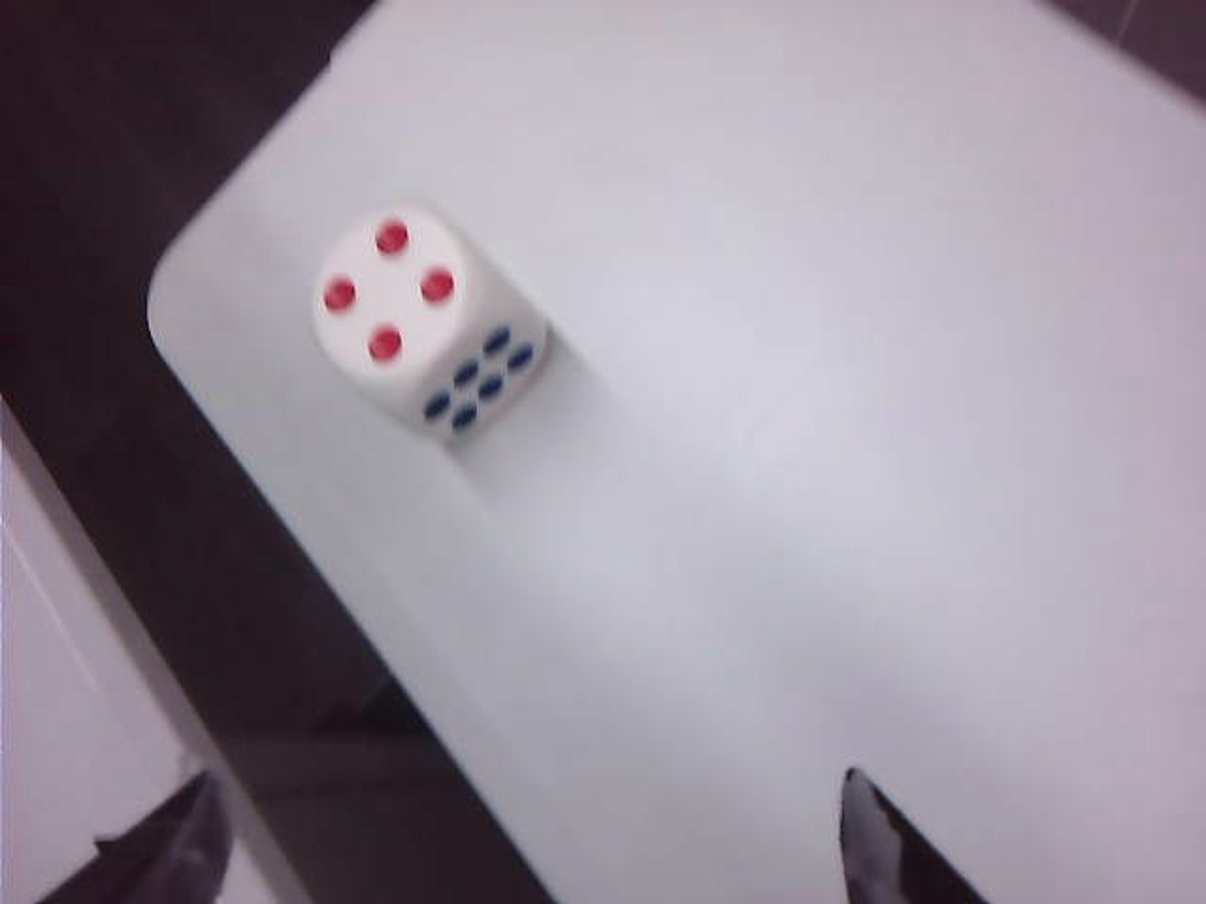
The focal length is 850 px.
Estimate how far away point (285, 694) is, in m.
1.31
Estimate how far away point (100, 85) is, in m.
1.66
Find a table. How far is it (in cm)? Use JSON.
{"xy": [848, 375], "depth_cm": 40.1}
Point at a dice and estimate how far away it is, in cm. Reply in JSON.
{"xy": [423, 317], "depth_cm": 36.6}
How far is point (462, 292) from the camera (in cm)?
36.5
